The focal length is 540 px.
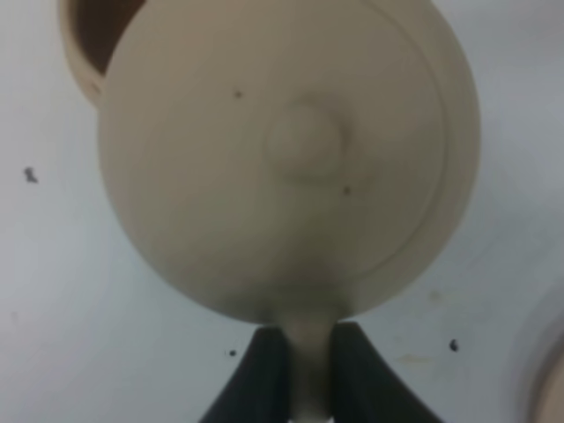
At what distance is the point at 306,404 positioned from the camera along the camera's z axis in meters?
0.107

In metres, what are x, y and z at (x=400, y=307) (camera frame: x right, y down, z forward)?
(0.050, 0.041, 0.231)

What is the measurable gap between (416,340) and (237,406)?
0.540 ft

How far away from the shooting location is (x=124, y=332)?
208mm

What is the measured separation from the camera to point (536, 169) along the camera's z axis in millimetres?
236

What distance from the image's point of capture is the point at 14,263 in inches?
7.79

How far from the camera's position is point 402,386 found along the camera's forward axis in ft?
0.294

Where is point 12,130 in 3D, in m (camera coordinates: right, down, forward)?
(-0.097, -0.029, 0.194)

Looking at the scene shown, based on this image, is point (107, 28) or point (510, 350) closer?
point (107, 28)

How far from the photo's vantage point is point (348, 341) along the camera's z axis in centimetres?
10.5

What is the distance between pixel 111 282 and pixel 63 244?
0.022 metres

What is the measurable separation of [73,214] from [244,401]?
13.9 cm

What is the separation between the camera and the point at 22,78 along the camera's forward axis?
0.194m

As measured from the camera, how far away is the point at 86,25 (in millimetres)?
156

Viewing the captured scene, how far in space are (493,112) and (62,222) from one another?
7.04 inches
